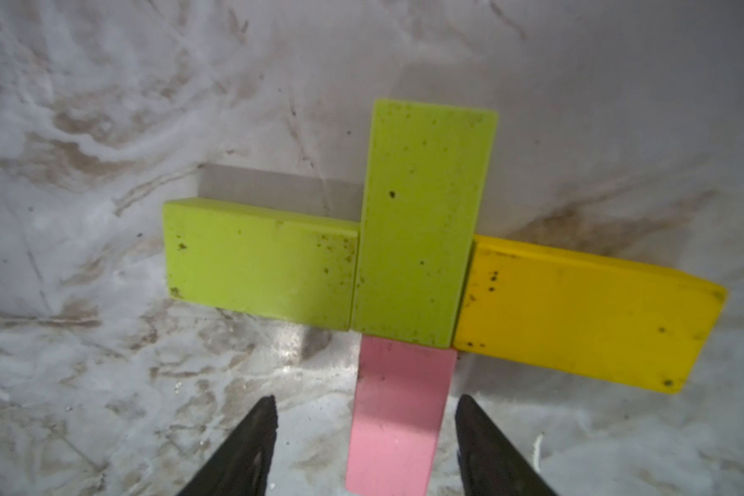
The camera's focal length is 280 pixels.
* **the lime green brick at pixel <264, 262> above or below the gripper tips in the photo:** Above.
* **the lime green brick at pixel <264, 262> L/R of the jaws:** Left.
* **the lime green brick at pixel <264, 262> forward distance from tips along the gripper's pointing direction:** 1.0 cm.
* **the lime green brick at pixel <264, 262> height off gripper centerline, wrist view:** 4.8 cm up.
